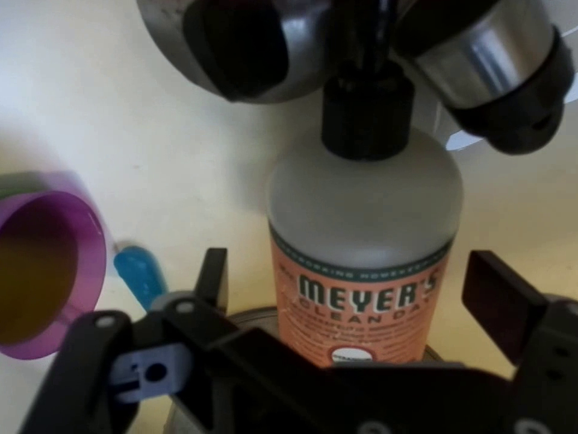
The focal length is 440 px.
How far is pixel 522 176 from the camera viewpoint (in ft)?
0.592

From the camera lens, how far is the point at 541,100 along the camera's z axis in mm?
119

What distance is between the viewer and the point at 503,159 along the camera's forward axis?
176 millimetres

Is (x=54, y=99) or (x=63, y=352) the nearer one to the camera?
(x=63, y=352)

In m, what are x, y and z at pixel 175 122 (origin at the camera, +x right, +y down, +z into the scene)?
(-0.046, -0.039, 0.178)

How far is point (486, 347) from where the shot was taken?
25.9 centimetres

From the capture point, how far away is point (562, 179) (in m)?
0.179

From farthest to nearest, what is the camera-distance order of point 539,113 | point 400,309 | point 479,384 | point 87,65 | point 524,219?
1. point 524,219
2. point 87,65
3. point 400,309
4. point 539,113
5. point 479,384

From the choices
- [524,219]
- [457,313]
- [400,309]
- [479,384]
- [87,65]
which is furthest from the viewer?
[457,313]

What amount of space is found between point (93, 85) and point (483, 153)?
154mm

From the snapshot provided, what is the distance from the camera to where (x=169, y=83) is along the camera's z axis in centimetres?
16.7

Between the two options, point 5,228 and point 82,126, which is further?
point 5,228

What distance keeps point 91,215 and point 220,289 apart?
117 millimetres

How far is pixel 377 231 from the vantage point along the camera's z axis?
12.4 centimetres

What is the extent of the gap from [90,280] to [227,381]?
0.172m

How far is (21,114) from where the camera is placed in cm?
18.2

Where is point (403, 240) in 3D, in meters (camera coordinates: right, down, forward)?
(0.032, 0.006, 0.125)

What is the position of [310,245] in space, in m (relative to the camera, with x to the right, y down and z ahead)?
(0.006, 0.008, 0.129)

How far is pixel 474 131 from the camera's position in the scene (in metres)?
0.129

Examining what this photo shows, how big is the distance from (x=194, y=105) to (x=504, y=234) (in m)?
0.145

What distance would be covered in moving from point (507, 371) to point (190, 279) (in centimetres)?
19.4

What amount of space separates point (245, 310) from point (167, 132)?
12.3 centimetres

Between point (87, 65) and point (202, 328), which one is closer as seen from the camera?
point (202, 328)
